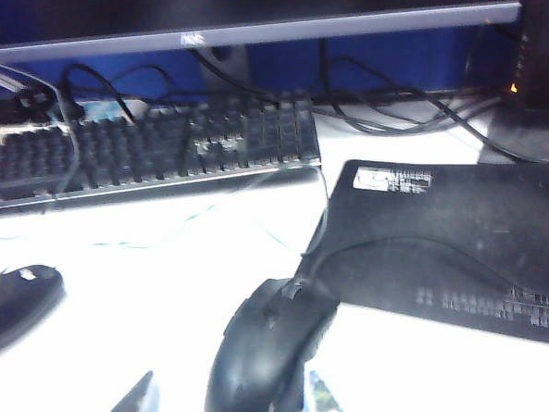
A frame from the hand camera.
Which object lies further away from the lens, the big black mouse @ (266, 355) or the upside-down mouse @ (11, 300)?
the upside-down mouse
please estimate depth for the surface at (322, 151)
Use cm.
49.7 cm
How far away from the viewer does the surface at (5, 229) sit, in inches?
17.4 in
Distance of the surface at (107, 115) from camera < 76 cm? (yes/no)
yes
